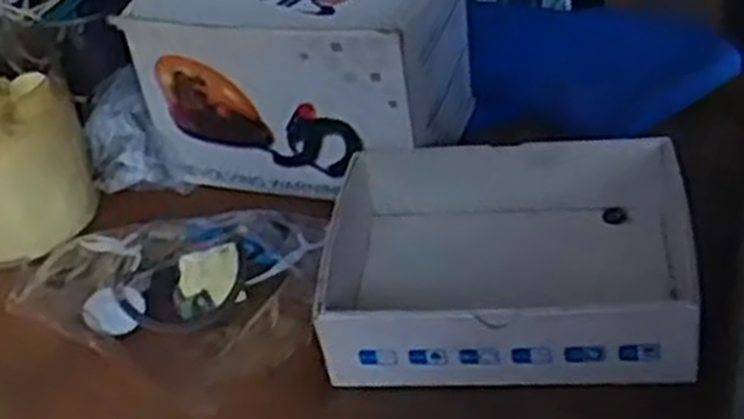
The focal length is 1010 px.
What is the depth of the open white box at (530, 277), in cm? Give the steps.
Edges: (317, 274), (696, 260)
True size: about 22.5 cm
Size in the image = sqrt((696 - 317)^2 + (274 - 260)^2) = 379 px
Distance = focal length * true size / size in the image = 1010 * 22.5 / 379 = 60.0 cm
